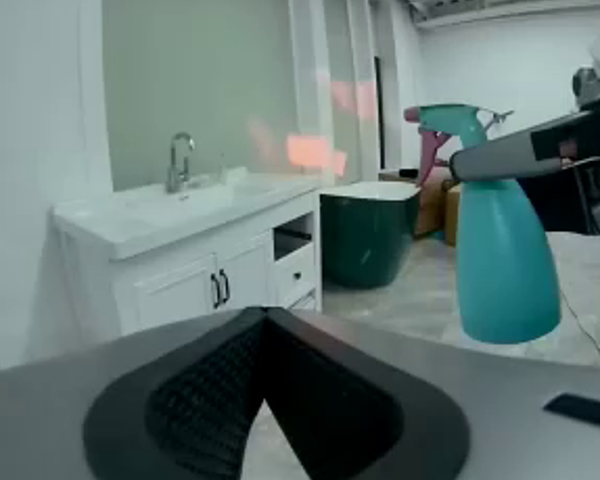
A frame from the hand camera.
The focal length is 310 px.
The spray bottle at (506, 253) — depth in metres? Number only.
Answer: 0.22
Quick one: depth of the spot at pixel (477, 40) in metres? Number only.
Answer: 3.97
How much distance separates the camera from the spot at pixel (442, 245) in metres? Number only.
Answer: 2.81
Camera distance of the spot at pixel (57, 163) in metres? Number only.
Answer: 0.90
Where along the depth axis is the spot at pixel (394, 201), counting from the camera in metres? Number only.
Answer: 1.79
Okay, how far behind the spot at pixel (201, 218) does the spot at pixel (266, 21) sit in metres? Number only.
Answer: 0.90
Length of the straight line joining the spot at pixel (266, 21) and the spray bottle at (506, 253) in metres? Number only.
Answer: 2.21
